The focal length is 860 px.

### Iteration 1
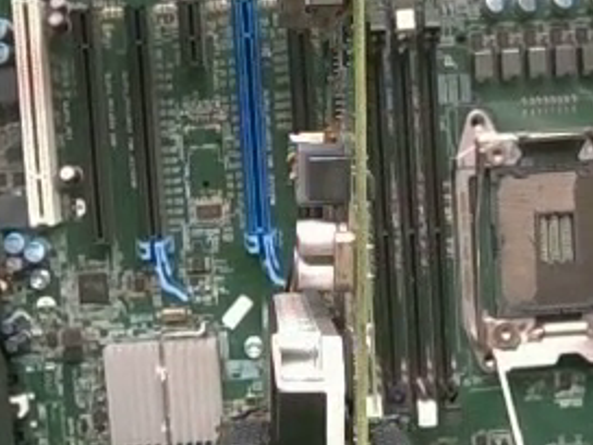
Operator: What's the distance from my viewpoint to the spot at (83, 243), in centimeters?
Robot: 33.5
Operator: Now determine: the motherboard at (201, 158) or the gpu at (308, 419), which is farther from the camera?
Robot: motherboard
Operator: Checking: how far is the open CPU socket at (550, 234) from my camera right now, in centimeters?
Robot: 34.1

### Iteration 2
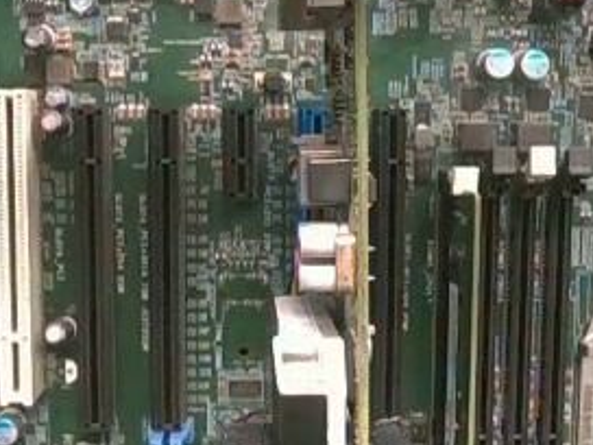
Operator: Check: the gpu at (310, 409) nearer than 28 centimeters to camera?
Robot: Yes
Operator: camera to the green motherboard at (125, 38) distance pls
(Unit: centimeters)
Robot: 23.4

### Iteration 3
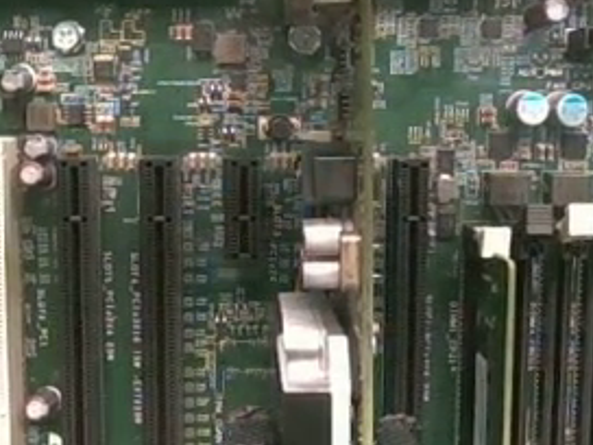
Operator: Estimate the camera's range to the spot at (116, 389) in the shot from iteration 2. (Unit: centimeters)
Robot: 24.7
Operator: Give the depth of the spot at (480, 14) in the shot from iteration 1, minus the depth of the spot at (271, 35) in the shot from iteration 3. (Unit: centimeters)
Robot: 12.1
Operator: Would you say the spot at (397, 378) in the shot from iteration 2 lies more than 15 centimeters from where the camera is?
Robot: Yes
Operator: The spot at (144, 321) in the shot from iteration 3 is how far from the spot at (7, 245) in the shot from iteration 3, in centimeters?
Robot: 3.9
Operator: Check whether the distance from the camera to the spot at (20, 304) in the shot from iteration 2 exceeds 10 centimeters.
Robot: Yes
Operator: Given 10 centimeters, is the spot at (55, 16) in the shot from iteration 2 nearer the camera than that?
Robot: No
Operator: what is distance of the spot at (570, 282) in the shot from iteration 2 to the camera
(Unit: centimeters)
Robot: 24.8
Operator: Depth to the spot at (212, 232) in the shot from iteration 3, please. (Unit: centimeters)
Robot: 21.7
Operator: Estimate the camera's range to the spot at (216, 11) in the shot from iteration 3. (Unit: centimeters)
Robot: 21.0
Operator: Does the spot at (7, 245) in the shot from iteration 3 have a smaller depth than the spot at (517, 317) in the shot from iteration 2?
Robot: Yes
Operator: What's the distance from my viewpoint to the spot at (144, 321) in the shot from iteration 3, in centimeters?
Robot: 21.8
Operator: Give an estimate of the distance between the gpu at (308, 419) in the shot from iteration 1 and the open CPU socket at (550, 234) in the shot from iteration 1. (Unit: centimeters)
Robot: 23.6
